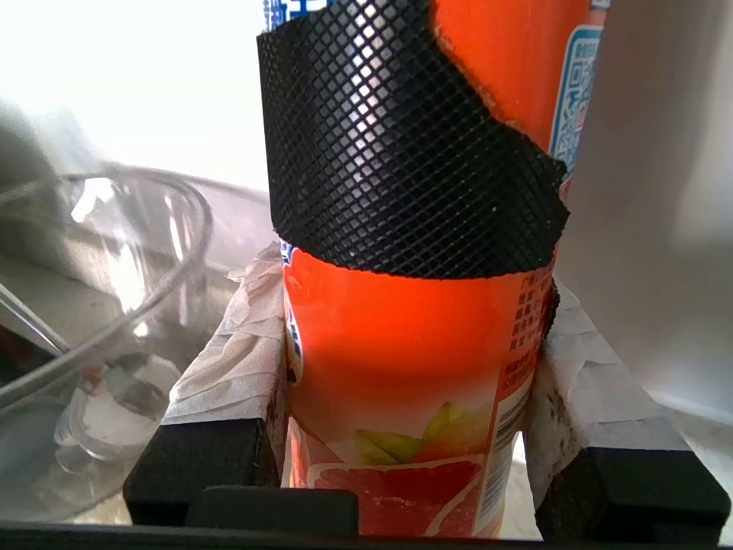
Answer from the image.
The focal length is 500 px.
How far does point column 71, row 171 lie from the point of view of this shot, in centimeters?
30.0 cm
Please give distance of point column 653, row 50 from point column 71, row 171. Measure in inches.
12.2 in
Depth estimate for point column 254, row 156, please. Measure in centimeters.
21.3 cm
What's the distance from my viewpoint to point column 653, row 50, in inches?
4.5 in
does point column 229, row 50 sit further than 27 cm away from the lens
Nope
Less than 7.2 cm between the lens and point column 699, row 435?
Nope
